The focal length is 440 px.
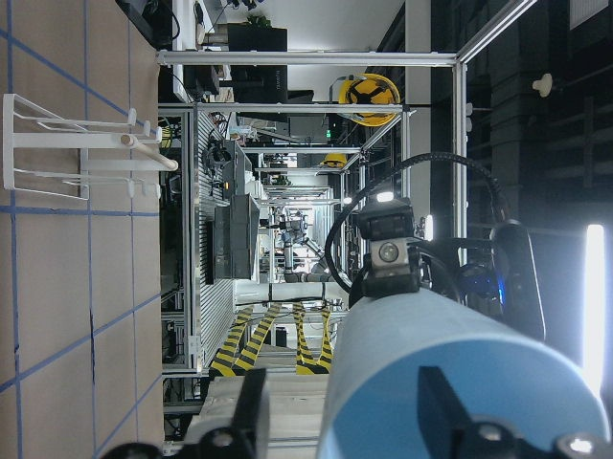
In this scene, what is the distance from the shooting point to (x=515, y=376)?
0.154 metres

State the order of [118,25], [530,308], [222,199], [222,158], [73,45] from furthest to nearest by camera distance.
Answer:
1. [222,199]
2. [222,158]
3. [118,25]
4. [73,45]
5. [530,308]

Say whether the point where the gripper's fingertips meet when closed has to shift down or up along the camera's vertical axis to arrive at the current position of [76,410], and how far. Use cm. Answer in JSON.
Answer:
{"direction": "down", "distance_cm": 26.8}

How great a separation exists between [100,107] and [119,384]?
2.011ft

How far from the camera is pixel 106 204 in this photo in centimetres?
94.5

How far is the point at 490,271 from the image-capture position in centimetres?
31.3

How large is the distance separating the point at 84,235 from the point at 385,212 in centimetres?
77.6

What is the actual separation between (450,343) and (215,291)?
7.237ft

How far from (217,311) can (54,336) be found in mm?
1658

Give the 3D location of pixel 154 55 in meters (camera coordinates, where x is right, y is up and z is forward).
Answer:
(-0.443, 0.504, 1.272)

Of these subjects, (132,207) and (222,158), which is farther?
(222,158)

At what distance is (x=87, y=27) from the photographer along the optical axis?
33.51 inches

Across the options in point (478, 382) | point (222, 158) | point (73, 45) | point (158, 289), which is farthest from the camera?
point (222, 158)

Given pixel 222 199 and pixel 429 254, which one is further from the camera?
pixel 222 199

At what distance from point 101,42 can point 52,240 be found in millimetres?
447

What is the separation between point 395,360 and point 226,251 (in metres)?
2.079

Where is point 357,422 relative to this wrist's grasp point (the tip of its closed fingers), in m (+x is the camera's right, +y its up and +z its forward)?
(0.005, -0.013, 0.002)

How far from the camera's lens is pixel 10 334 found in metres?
0.615

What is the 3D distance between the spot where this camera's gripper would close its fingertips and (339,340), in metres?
0.048

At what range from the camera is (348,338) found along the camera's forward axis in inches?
7.61

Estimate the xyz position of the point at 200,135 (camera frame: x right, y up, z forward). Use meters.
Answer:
(-0.474, 0.420, 1.942)

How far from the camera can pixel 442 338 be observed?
14.7cm

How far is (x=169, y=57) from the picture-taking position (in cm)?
127.1

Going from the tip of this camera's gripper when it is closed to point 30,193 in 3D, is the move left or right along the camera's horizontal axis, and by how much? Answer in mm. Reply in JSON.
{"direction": "left", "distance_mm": 431}

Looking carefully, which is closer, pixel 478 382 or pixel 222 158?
pixel 478 382

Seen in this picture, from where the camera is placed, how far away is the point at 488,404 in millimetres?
160

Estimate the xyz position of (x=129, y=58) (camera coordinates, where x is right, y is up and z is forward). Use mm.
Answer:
(-435, 419, 1076)
